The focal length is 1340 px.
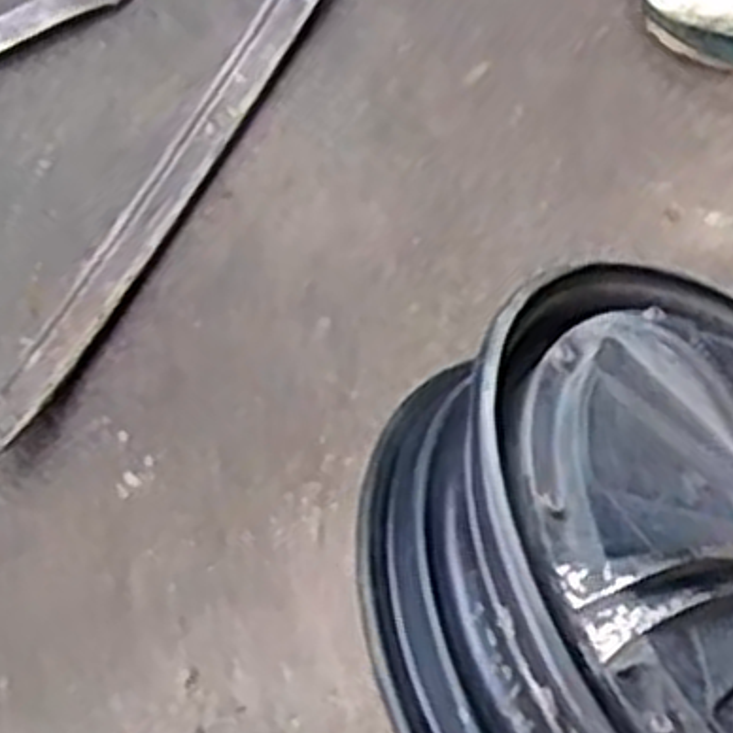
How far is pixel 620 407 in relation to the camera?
1.433ft

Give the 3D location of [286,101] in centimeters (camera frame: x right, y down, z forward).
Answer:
(-3.8, -12.6, 62.9)

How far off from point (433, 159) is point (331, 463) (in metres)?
0.154

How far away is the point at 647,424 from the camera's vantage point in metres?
0.439

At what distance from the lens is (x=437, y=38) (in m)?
0.645

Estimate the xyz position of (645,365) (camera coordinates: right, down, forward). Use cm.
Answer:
(9.3, -0.1, 45.5)

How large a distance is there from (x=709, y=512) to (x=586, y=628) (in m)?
0.072

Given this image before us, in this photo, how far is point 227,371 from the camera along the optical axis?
1.950 ft

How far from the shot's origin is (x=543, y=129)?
639mm

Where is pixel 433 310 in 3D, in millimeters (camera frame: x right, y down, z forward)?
(30, -26, 609)

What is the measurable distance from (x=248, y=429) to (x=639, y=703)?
0.833ft

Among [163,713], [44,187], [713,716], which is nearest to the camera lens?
[713,716]

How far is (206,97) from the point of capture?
2.046 feet

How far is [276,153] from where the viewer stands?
24.54 inches

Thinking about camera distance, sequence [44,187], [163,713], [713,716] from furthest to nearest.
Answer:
1. [44,187]
2. [163,713]
3. [713,716]

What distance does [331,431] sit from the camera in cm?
59.0

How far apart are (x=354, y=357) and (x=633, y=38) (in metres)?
0.215

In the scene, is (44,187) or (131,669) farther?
(44,187)

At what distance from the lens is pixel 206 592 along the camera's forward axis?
56.2 centimetres

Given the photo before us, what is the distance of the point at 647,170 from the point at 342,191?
0.473ft

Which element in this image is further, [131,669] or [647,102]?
[647,102]

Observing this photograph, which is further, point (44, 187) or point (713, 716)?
point (44, 187)

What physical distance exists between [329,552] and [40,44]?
0.900 ft
